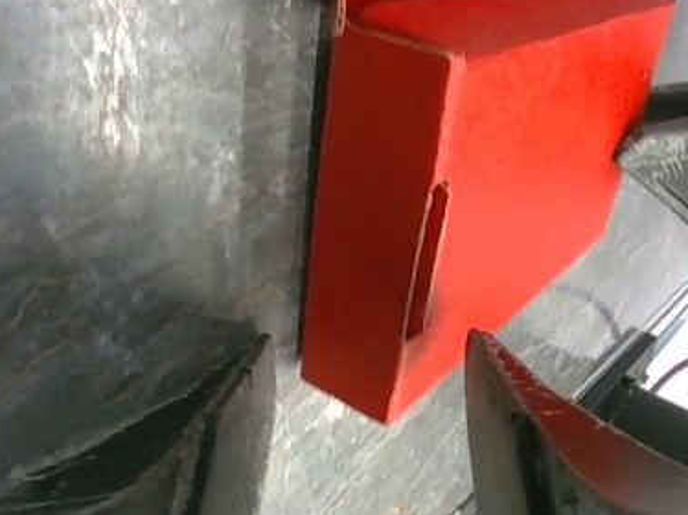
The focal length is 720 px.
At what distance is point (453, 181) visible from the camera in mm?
131

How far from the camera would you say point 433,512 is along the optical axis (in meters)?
0.294

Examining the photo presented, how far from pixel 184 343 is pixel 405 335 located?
42 mm

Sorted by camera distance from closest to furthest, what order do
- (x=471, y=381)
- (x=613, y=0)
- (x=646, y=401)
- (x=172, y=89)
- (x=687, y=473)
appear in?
1. (x=687, y=473)
2. (x=172, y=89)
3. (x=471, y=381)
4. (x=613, y=0)
5. (x=646, y=401)

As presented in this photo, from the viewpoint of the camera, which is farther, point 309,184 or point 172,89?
point 309,184

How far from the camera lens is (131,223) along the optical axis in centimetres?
11.2

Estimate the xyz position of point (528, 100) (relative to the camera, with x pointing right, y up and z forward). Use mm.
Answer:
(37, 32, 143)

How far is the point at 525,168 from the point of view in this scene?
0.158m

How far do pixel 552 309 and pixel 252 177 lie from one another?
0.729 feet

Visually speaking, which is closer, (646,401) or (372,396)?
(372,396)

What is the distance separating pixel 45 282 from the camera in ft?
0.342

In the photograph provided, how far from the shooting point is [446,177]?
0.128 m

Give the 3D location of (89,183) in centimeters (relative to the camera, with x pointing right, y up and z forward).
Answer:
(-3.6, 1.1, 10.4)

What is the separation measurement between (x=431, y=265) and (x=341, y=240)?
0.060 ft

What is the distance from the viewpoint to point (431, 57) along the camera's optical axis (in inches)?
4.56

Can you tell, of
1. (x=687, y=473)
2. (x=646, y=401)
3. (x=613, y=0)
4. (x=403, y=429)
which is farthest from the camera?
(x=646, y=401)

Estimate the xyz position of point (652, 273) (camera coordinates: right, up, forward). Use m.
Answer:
(0.211, -0.011, 0.484)

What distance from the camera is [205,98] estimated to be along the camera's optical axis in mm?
115

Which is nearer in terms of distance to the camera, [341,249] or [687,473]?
[687,473]

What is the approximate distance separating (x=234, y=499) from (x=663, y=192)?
0.173 metres

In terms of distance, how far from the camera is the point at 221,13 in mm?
111

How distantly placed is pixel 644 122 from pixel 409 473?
5.61 inches

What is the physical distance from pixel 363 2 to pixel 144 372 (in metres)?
0.076
